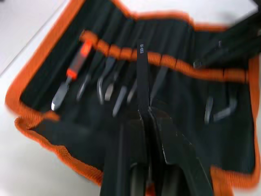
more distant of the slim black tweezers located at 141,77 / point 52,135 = point 52,135
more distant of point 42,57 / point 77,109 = point 42,57
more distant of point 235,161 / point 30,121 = point 30,121
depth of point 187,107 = 0.147 m
